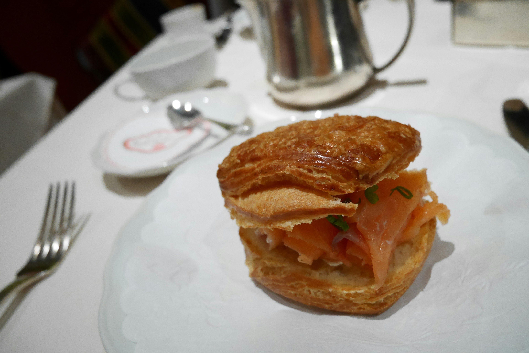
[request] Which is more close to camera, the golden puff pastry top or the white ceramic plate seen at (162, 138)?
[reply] The golden puff pastry top
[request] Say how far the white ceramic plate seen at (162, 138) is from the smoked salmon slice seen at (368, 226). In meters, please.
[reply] 0.187 meters
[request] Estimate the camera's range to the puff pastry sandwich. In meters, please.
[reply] 0.169 meters
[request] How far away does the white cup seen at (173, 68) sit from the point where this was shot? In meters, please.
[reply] 0.360 meters
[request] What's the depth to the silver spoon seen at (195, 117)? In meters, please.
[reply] 0.311 meters
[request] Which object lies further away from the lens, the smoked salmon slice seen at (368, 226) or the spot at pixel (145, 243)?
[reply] The spot at pixel (145, 243)
